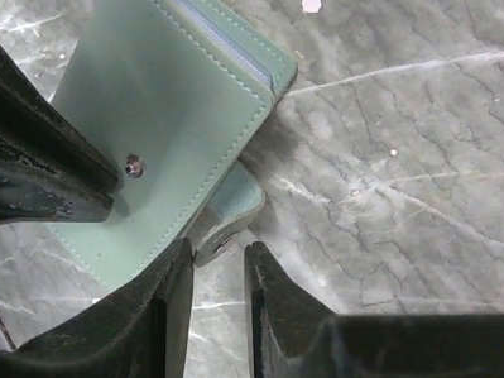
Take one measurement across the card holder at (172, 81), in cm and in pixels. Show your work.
Physical span ~ 11.2 cm
Edges: (99, 279), (223, 5)
Span in the image = sqrt((223 - 99)**2 + (279 - 5)**2) = 301 px
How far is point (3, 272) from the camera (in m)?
0.257
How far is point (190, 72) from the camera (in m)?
0.157
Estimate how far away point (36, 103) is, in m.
0.142
